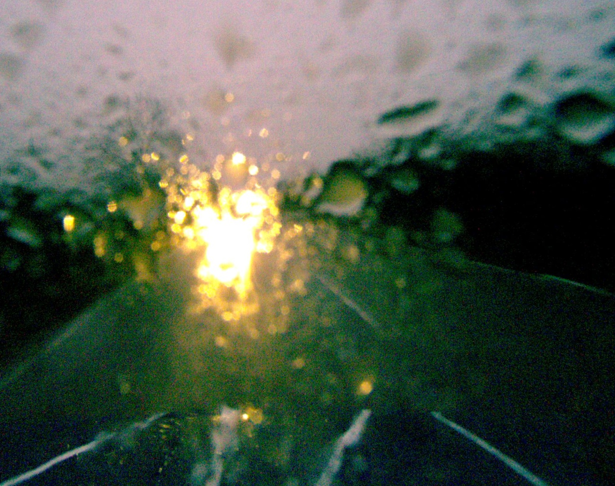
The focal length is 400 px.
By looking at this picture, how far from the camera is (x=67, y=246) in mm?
12400

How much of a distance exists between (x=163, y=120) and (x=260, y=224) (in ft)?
48.1

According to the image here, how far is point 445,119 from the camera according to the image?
24094 millimetres

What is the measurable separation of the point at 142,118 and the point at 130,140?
9.00ft

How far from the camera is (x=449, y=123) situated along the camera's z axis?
972 inches

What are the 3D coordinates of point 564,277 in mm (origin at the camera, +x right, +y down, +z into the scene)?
(4782, 617, 8962)

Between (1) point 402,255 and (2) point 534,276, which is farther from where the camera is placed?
(1) point 402,255

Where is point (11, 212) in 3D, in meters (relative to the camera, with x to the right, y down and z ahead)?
(-7.68, -0.74, 9.10)

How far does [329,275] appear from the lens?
946 centimetres

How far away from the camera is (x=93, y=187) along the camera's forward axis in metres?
32.2

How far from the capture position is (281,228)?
26.6 metres

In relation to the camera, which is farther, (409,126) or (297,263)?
(409,126)

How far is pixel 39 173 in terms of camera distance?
32.0 feet

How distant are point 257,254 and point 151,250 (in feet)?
12.5

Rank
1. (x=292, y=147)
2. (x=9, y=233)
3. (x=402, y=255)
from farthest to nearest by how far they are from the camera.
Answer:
(x=402, y=255) > (x=9, y=233) > (x=292, y=147)

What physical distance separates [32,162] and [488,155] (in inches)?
787

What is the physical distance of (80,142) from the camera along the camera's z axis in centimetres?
2953

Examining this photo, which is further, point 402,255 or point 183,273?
point 402,255

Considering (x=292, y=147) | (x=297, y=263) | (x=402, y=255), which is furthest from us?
(x=402, y=255)

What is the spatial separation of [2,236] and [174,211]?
41.4 meters

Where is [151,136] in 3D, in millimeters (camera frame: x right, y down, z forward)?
(-14442, -9656, 34110)

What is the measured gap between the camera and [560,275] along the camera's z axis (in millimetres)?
9353

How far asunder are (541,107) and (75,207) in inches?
746
